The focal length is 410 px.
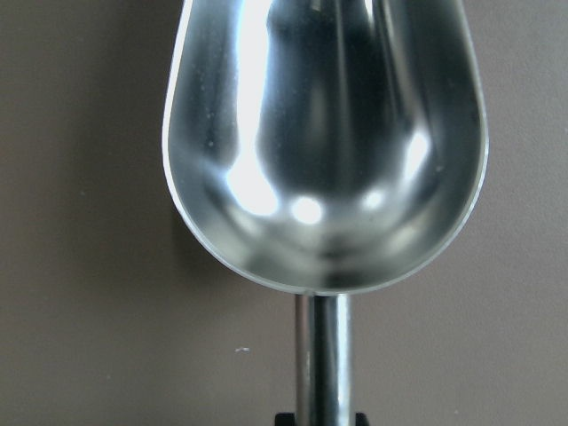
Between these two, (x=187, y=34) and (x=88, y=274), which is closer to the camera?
(x=187, y=34)

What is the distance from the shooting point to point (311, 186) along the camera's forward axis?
0.136 m

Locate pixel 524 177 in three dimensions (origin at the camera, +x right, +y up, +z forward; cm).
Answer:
(9.8, 1.4, 16.7)

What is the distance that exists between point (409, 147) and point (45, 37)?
5.68 inches

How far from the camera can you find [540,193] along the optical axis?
0.168 meters

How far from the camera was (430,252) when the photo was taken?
12.4 cm

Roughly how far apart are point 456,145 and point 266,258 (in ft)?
0.235

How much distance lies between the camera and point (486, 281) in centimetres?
17.2

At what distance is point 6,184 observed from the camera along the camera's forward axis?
166mm

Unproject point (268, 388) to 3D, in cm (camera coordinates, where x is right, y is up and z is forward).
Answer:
(-0.7, -7.6, 17.7)

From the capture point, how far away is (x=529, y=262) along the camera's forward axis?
171mm

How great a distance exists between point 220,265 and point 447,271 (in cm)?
9.5

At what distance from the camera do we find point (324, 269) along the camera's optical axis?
0.394 feet

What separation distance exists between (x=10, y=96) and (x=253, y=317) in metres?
0.132

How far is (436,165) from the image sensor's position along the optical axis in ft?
0.434

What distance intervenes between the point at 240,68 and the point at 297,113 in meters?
0.023

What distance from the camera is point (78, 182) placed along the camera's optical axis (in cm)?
16.6

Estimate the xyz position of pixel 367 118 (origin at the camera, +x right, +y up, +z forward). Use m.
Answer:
(0.028, 0.031, 0.139)

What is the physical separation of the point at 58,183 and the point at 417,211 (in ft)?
0.456

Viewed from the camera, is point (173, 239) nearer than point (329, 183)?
No
